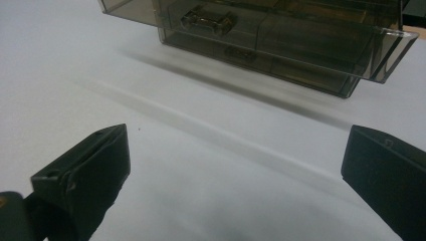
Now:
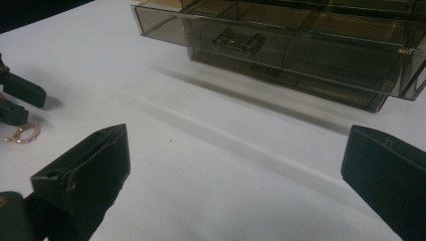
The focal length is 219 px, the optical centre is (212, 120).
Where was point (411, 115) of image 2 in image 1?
[378, 101]
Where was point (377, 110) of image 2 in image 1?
[348, 96]
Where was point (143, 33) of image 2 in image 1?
[105, 10]
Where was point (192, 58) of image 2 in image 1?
[163, 42]
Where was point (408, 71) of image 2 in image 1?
[379, 53]
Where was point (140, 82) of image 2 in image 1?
[106, 67]
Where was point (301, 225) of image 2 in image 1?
[274, 211]
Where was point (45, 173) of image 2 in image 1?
on the gripper
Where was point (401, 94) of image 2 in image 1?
[372, 77]
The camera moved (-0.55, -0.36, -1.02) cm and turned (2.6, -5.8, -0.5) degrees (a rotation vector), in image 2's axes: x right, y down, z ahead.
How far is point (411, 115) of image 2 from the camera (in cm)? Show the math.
Match in image 1: (378, 101)
Lens distortion: small
Corrected for the turn = (378, 101) rotated by (-2.6, 5.8, 0.5) degrees = (416, 111)
Parallax in x = 416 - 411 = 5 px, too small to triangulate
Depth ~ 20.6 cm
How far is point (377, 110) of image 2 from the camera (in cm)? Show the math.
Match in image 1: (348, 96)
Lens distortion: small
Corrected for the turn = (348, 96) rotated by (-2.6, 5.8, 0.5) degrees = (380, 106)
Parallax in y = 106 - 110 = -4 px, too small to triangulate
Depth ~ 21.1 cm
